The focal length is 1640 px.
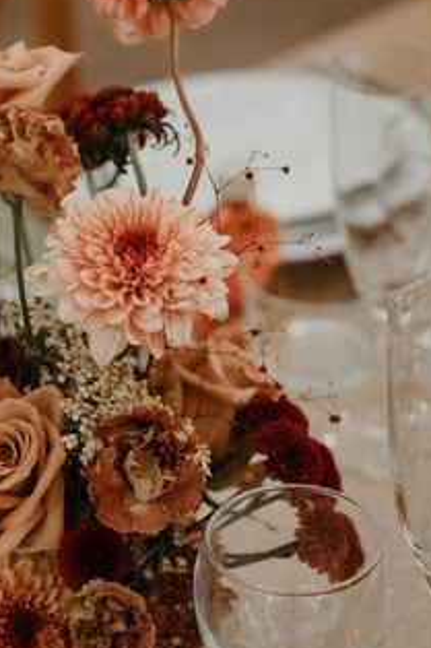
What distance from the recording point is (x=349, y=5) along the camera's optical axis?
11.0ft

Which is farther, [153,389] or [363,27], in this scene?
[363,27]

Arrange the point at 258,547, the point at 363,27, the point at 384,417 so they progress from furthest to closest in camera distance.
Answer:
1. the point at 363,27
2. the point at 384,417
3. the point at 258,547

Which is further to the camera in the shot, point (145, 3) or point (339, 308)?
point (339, 308)

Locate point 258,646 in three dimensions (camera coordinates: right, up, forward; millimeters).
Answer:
(19, -143, 741)

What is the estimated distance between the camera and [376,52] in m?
1.11

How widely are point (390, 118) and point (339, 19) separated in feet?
7.57

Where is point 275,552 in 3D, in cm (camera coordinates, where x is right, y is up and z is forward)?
(3, -11, 77)

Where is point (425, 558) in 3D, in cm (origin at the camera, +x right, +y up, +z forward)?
(10, -11, 78)

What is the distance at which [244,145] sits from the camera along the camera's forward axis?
4.14 ft

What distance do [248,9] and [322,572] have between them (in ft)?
8.78

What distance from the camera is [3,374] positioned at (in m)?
0.80

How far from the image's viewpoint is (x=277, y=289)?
1132mm

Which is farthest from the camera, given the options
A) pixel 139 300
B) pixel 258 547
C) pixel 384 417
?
pixel 384 417

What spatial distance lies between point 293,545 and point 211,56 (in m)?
2.46

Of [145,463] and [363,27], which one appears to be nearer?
[145,463]

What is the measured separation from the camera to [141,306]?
0.66 metres

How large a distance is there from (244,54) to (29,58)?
2481 millimetres

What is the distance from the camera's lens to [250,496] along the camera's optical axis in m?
0.76

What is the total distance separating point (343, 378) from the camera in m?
1.07

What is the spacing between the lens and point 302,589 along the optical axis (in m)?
0.77

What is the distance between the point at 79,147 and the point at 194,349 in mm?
110

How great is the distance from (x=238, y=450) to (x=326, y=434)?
247mm
